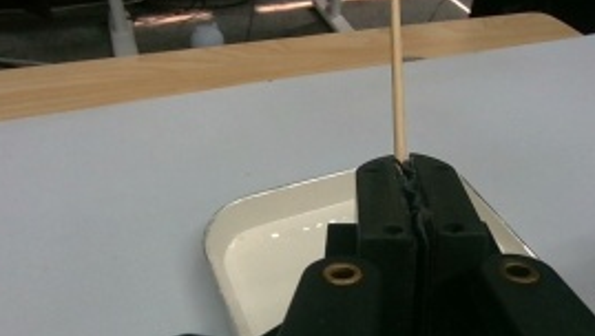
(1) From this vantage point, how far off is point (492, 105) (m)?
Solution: That's 0.365 metres.
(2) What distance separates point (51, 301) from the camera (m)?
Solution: About 0.225 metres.
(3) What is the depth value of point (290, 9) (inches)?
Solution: Somewhere near 74.1 inches.
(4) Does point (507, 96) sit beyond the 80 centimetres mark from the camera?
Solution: no
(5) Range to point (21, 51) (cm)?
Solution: It's 155.2 centimetres away.
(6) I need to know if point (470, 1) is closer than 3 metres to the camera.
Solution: yes
